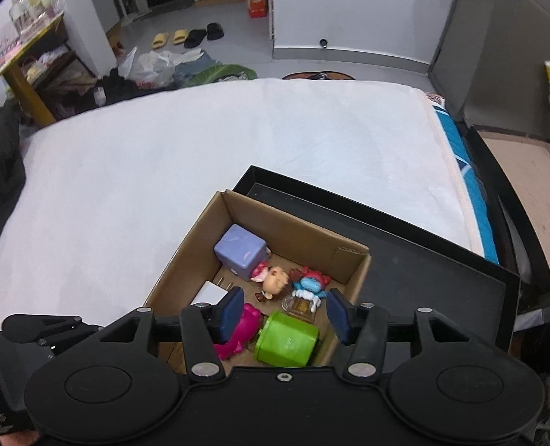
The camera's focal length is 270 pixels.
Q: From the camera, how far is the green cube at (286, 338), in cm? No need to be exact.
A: Looks like 23 cm.
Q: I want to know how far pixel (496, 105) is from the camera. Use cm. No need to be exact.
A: The camera is 44 cm from pixel (496, 105).
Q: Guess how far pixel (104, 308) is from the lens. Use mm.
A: Depth: 301 mm.
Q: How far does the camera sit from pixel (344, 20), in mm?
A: 1040 mm, roughly.
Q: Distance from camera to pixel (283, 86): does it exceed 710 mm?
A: No
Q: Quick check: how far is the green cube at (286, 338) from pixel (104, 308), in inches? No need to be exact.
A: roughly 10 in
